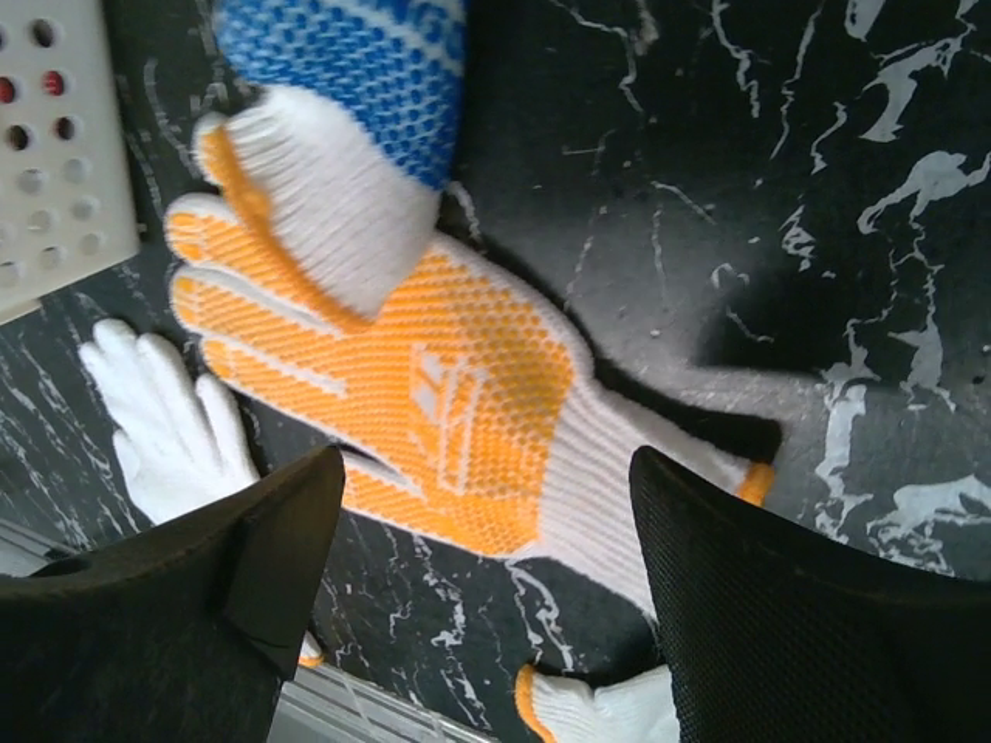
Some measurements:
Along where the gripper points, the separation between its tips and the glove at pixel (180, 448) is 100 millimetres.
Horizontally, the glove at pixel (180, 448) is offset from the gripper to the left.
